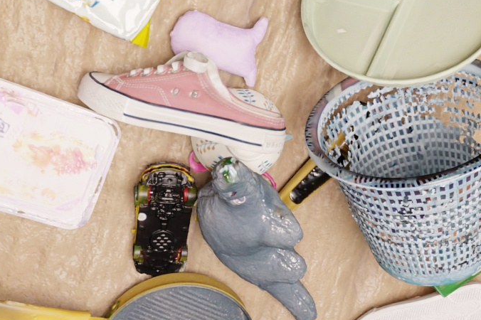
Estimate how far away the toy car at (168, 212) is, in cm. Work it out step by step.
Opposite edges: (166, 161), (163, 274)
Real size across the view: about 13.5 cm
Apparent size = sqrt((166 - 163)^2 + (274 - 161)^2) = 113 px
Focal length: about 650 px
Distance from the camera = focal length * real size / apparent size = 650 * 13.5 / 113 = 77.7 cm
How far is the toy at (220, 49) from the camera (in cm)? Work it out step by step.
Opposite edges: (169, 33), (255, 51)
Real size across the view: about 10.1 cm
Apparent size = sqrt((255 - 169)^2 + (51 - 33)^2) = 88 px
Distance from the camera = focal length * real size / apparent size = 650 * 10.1 / 88 = 74.6 cm
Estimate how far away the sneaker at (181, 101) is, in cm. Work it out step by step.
Opposite edges: (79, 83), (285, 128)
Real size across the view: about 22.6 cm
Apparent size = sqrt((285 - 79)^2 + (128 - 83)^2) = 211 px
Distance from the camera = focal length * real size / apparent size = 650 * 22.6 / 211 = 69.6 cm
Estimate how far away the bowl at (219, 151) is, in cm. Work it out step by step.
Opposite edges: (192, 147), (282, 147)
Real size across the view: about 10.6 cm
Apparent size = 282 - 192 = 90 px
Distance from the camera = focal length * real size / apparent size = 650 * 10.6 / 90 = 76.6 cm
